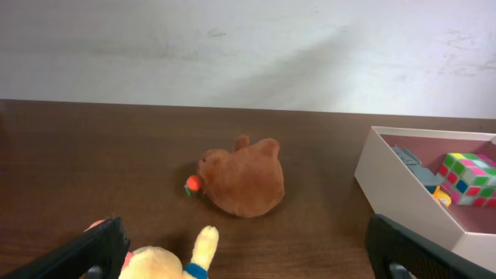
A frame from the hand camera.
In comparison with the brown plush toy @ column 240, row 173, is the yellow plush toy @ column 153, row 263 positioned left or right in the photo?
Left
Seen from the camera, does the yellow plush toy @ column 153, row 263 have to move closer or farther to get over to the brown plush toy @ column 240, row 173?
Farther
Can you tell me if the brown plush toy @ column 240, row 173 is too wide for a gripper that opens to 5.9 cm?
Yep
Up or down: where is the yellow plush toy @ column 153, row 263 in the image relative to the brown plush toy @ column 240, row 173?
Down
